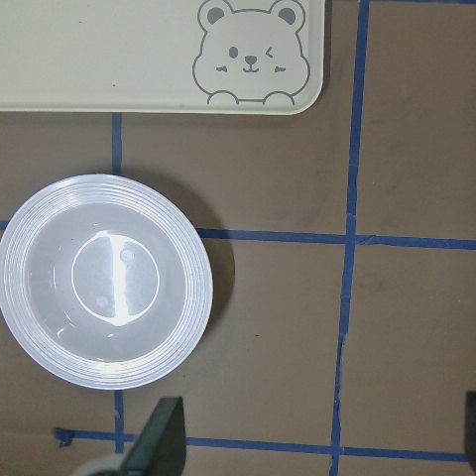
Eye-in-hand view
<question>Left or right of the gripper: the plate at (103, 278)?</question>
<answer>left</answer>
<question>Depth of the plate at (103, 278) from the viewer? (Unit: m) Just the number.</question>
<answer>0.491</answer>
